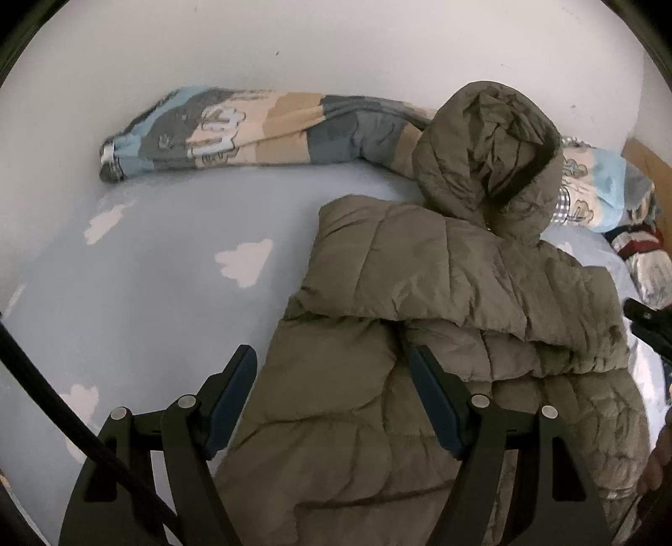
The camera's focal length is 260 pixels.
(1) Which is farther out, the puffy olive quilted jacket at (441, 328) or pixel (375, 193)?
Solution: pixel (375, 193)
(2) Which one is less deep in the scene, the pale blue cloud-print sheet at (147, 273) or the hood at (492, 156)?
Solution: pale blue cloud-print sheet
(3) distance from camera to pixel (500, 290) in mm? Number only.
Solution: 194
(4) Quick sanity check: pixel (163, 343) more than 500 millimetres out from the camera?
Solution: No.
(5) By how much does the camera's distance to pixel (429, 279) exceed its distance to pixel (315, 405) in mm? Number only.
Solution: 34
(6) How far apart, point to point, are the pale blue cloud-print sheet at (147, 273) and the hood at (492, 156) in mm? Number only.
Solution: 563
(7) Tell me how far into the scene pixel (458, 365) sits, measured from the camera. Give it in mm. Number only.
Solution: 173
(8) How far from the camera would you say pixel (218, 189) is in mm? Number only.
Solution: 433
